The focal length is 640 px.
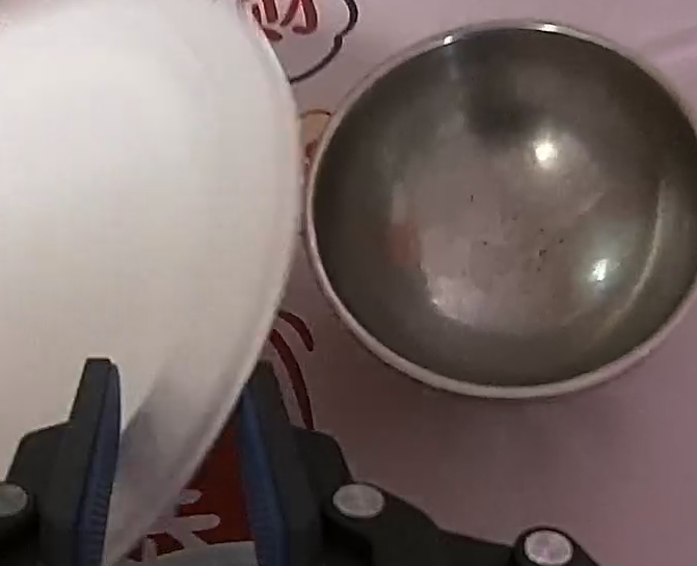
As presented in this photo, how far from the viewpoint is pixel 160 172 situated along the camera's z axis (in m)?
0.161

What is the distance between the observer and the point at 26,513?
0.237ft

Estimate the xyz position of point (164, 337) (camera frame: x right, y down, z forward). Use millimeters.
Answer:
(-41, 13, 139)

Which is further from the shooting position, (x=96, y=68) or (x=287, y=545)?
(x=96, y=68)

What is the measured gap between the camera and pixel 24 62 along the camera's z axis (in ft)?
0.596

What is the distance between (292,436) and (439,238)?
0.104 m

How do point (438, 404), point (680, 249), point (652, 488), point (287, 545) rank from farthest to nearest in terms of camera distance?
point (438, 404)
point (652, 488)
point (680, 249)
point (287, 545)

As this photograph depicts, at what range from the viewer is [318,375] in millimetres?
206

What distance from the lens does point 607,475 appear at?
170 millimetres

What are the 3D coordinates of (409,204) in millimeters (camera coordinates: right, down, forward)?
(18, -22, 185)

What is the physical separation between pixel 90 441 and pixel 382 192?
115 mm

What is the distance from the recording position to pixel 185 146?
0.159m

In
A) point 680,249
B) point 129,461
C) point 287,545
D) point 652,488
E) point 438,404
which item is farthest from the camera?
point 438,404

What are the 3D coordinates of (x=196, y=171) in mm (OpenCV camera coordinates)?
(-38, -28, 155)

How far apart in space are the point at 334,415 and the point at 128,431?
0.281 ft

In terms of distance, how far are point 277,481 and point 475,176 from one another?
0.408 ft

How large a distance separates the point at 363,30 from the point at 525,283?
147 mm

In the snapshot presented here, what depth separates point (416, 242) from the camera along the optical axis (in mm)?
185

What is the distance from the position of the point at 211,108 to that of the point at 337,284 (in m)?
0.055

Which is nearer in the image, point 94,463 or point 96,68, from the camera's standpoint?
point 94,463

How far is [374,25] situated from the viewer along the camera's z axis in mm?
269

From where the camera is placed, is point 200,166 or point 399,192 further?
point 399,192

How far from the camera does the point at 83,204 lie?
170 mm
